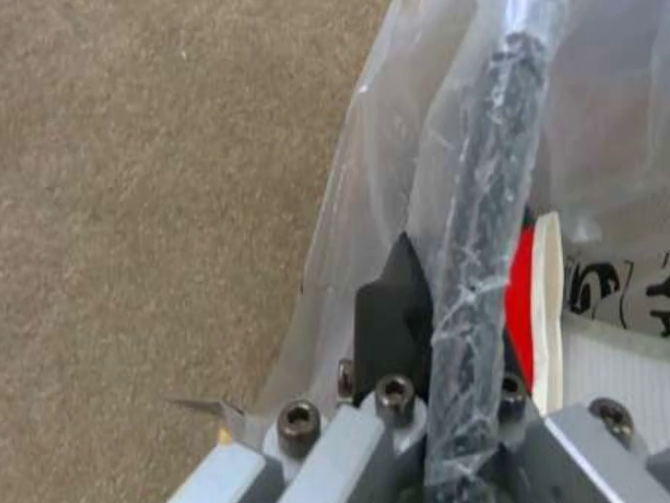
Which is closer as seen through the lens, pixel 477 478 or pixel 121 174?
pixel 477 478

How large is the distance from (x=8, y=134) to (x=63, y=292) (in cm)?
9.3

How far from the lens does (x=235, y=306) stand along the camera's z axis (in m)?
0.35

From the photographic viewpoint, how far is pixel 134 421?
1.048 ft

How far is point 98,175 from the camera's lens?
348 mm

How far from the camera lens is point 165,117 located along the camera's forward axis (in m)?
0.37

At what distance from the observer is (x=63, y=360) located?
1.044 ft

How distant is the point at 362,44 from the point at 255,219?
6.08 inches

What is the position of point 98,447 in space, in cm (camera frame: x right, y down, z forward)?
(-14.9, 9.3, 31.2)

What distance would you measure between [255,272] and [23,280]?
0.15 m

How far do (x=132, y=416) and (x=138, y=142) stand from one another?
14.5cm

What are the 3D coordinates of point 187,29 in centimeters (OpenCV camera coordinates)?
(-11.5, -13.1, 39.4)

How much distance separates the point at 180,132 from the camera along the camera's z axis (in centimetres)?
36.7

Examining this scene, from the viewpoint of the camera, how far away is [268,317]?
0.35m

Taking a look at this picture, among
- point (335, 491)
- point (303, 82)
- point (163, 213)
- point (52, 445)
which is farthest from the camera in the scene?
point (303, 82)

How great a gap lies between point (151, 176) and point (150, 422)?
5.06 inches

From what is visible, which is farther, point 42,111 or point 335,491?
point 42,111

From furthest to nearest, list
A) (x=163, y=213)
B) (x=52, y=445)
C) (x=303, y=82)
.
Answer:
(x=303, y=82), (x=163, y=213), (x=52, y=445)

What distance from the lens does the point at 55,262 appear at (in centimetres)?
33.0

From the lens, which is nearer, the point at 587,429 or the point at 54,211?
the point at 587,429

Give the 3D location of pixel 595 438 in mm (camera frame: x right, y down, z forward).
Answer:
(46, 25, 80)

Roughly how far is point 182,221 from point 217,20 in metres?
0.14

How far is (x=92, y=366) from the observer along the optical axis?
1.052 ft
